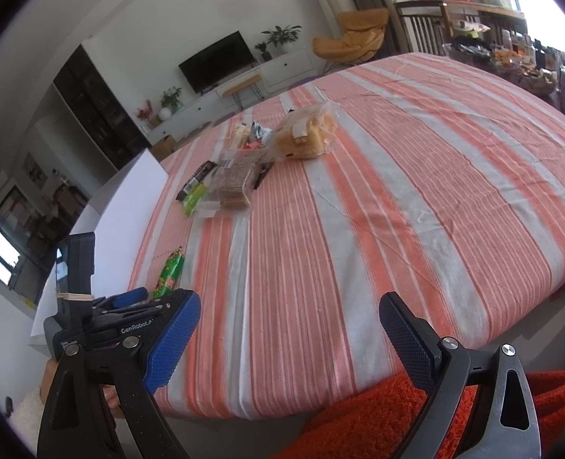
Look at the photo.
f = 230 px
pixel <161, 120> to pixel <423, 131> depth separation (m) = 2.33
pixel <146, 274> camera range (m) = 0.32
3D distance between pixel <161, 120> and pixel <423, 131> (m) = 3.23
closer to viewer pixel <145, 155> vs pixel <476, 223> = pixel <476, 223>
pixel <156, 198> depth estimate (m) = 0.48
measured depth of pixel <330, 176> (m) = 0.28
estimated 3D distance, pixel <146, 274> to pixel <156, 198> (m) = 0.23
